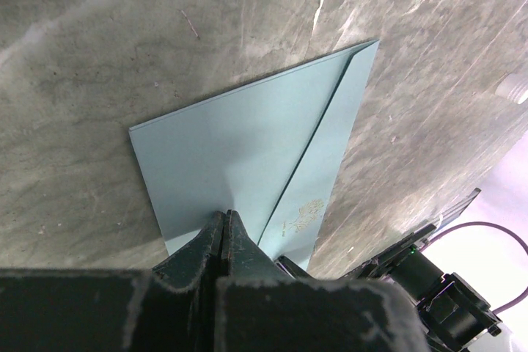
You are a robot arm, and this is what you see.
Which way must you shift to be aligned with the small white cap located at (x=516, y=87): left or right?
Right

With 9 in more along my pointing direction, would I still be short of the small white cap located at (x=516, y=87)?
No

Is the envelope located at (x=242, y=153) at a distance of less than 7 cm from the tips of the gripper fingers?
Yes

